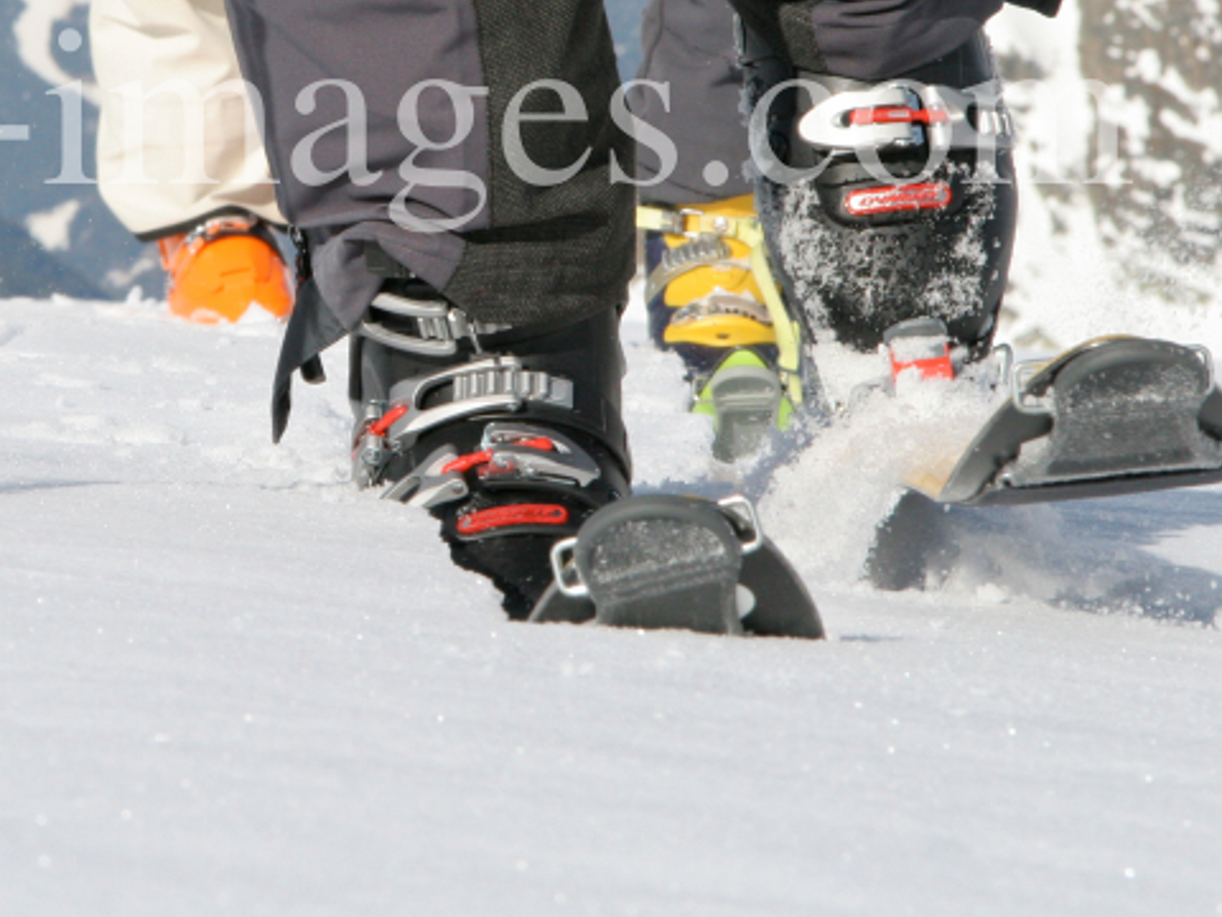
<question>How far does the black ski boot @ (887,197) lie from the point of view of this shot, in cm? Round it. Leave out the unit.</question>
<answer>126</answer>
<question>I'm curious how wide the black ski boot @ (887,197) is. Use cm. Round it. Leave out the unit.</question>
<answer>12</answer>
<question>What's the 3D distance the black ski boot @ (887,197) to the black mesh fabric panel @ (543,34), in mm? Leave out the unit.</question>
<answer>173</answer>
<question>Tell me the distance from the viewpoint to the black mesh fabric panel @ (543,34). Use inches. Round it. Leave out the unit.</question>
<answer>49</answer>
